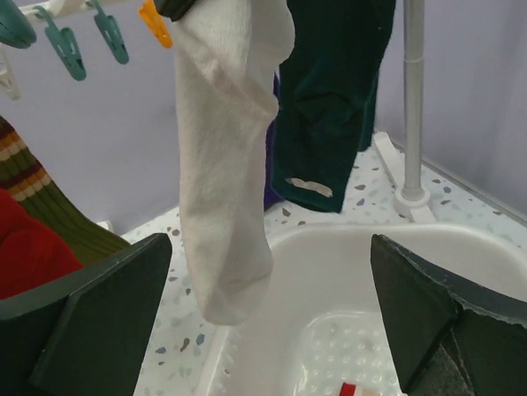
<question>From the camera's view, if a tape measure were pulled out from the gripper to reach the dark green sock at pixel (332, 87), which way would it extend, right or left?</question>
<answer>right</answer>
<question>If the gripper's shell got scuffed by the dark green sock at pixel (332, 87), which side, right or left in the camera's view, would the scuff least likely be on?</question>
<answer>left</answer>
<question>Turn this picture through a full turn: is the white plastic basin at pixel (495, 254) then on the left or right of it?</question>
<answer>right</answer>
<question>On which side should I place a label so it stays clear of the white plastic basin at pixel (495, 254), right or left?</question>
<answer>left</answer>
